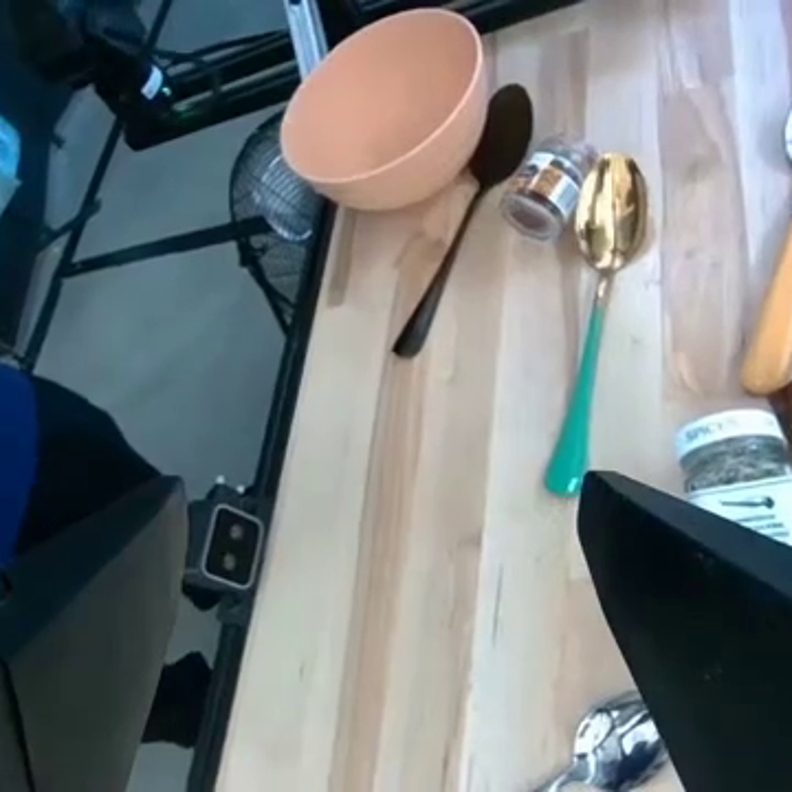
**Question:** Sweeping your eyes across this photo in one direction, from which side, right or left, should you start so that the spice jar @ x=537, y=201 is seen before the handle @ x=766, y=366?
**Answer:** left

**Question:** From the camera's view, which side of the handle should you push, right or left, to slide it toward the spice jar?
**Answer:** right

**Question:** Ranked by vertical place in the image, with rank 1 nearest the top edge, which of the handle or the spice jar has the higher-numbered rank?
**Answer:** the handle

